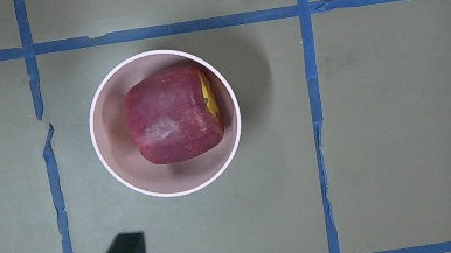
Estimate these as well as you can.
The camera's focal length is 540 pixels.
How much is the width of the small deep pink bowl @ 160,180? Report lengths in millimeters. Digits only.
117

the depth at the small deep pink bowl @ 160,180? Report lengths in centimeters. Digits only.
44.6

